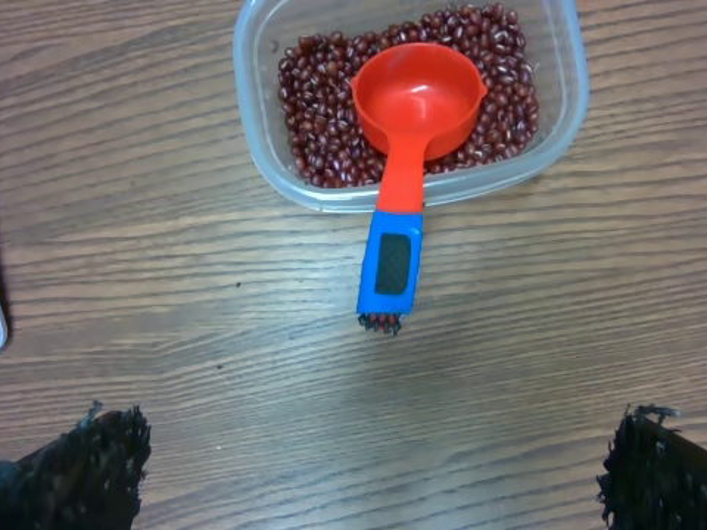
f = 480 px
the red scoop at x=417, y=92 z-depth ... 26.2cm.
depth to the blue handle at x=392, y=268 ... 19.6cm.
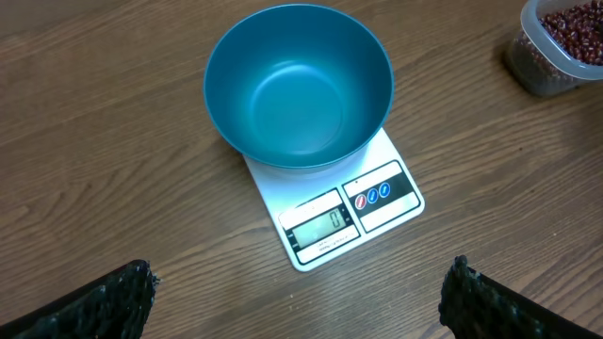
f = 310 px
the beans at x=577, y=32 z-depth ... 34.0cm.
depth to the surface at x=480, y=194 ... 34.1cm.
